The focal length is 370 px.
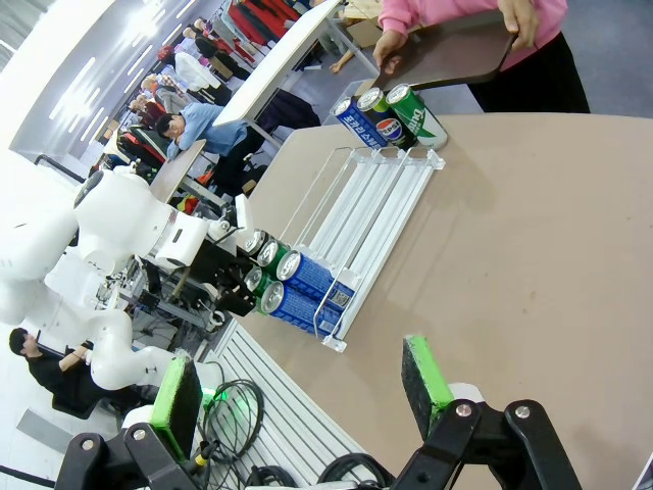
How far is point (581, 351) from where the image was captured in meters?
0.323

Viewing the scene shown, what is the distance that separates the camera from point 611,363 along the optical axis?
11.51 inches

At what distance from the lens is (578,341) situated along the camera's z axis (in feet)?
1.090

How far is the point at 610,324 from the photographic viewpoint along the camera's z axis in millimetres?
309

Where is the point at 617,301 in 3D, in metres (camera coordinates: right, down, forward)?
(0.321, 0.049, 0.310)

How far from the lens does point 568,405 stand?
1.012 ft

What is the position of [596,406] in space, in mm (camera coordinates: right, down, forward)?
(285, 156, 288)

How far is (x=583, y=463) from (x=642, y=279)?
206mm

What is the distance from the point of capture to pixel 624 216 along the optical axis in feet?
1.094

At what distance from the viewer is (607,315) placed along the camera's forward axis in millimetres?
315

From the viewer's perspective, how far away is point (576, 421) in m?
0.295

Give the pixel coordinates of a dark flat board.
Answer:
(448, 52)
